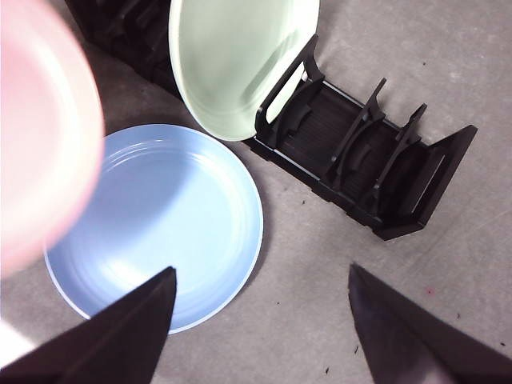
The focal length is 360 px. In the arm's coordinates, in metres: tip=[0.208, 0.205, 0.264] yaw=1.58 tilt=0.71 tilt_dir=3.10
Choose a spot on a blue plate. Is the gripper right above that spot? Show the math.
Blue plate: pixel (160, 216)
Going straight down, the gripper lands at: (250, 303)
Error right in the picture ≈ -0.092 m
Error up in the picture ≈ 0.082 m
Picture right, in the arm's axes = (cos(yaw), sin(yaw)) = (cos(1.58), sin(1.58)) = (-0.009, 1.000)
Picture up, in the arm's axes = (-sin(yaw), cos(yaw)) = (-1.000, -0.009)
Move = error right × picture right + error up × picture up = -0.092 × (-0.009, 1.000) + 0.082 × (-1.000, -0.009) = (-0.081, -0.093) m
Target = tip + move = (0.208, 0.205) + (-0.081, -0.093) = (0.127, 0.112) m
Length of the move = √((-0.081)² + (-0.093)²) = 0.123 m
Lined up (within 0.02 m)? 0.123 ≥ 0.02, so no
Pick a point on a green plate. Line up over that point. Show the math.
Green plate: pixel (237, 61)
Going straight down, the gripper lands at: (250, 303)
Error right in the picture ≈ -0.019 m
Error up in the picture ≈ 0.219 m
Picture right, in the arm's axes = (cos(yaw), sin(yaw)) = (cos(1.58), sin(1.58)) = (-0.009, 1.000)
Picture up, in the arm's axes = (-sin(yaw), cos(yaw)) = (-1.000, -0.009)
Move = error right × picture right + error up × picture up = -0.019 × (-0.009, 1.000) + 0.219 × (-1.000, -0.009) = (-0.219, -0.021) m
Target = tip + move = (0.208, 0.205) + (-0.219, -0.021) = (-0.011, 0.184) m
Length of the move = √((-0.219)² + (-0.021)²) = 0.220 m
Already lined up (within 0.02 m)? 0.220 ≥ 0.02, so no
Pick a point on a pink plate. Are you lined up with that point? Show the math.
Pink plate: pixel (40, 136)
Going straight down, the gripper lands at: (250, 303)
Error right in the picture ≈ -0.150 m
Error up in the picture ≈ 0.103 m
Picture right, in the arm's axes = (cos(yaw), sin(yaw)) = (cos(1.58), sin(1.58)) = (-0.009, 1.000)
Picture up, in the arm's axes = (-sin(yaw), cos(yaw)) = (-1.000, -0.009)
Move = error right × picture right + error up × picture up = -0.150 × (-0.009, 1.000) + 0.103 × (-1.000, -0.009) = (-0.102, -0.151) m
Target = tip + move = (0.208, 0.205) + (-0.102, -0.151) = (0.106, 0.054) m
Length of the move = √((-0.102)² + (-0.151)²) = 0.182 m
Lined up (within 0.02 m)? 0.182 ≥ 0.02, so no
